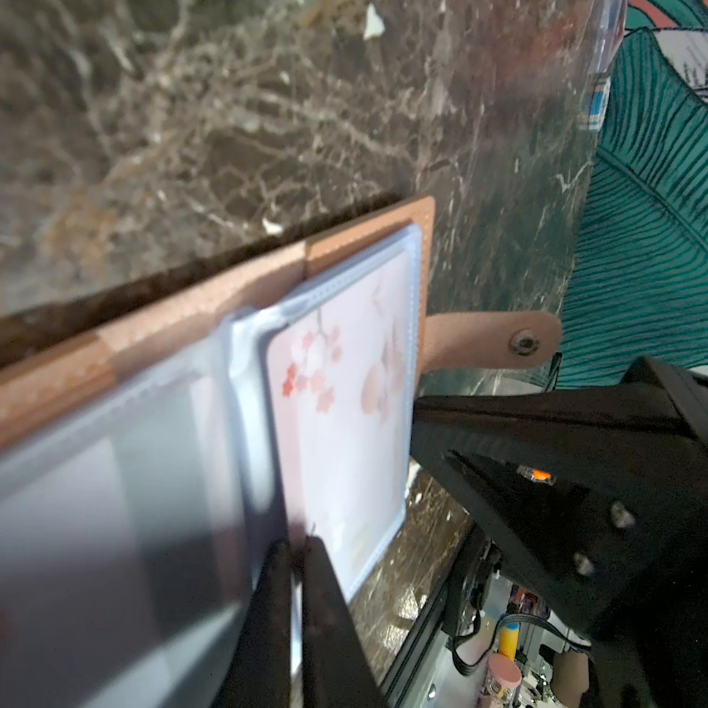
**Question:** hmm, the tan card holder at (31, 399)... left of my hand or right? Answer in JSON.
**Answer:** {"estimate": "left"}

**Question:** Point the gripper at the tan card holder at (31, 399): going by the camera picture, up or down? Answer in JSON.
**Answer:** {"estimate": "up"}

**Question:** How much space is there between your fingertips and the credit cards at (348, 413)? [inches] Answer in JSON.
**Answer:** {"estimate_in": 1.3}

